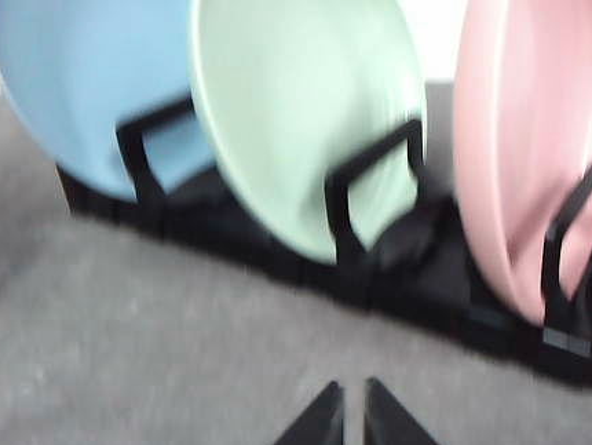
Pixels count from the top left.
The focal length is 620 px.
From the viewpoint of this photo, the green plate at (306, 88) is 0.382 m away.
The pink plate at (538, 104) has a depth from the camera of 0.334 m.
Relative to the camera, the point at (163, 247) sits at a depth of 0.426 m.
